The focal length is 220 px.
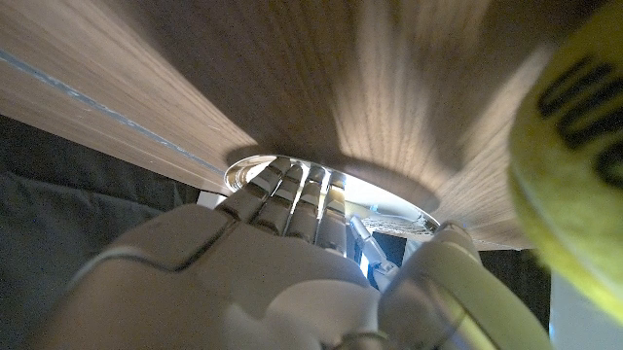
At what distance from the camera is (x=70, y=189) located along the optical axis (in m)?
0.359

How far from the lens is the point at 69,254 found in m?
0.368

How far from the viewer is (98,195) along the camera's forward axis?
1.294 ft

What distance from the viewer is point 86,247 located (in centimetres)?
38.8

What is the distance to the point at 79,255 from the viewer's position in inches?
14.94

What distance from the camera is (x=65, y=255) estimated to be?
363mm

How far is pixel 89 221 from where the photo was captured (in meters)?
0.387

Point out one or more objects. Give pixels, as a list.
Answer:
- ball (575, 175)
- plate (389, 199)
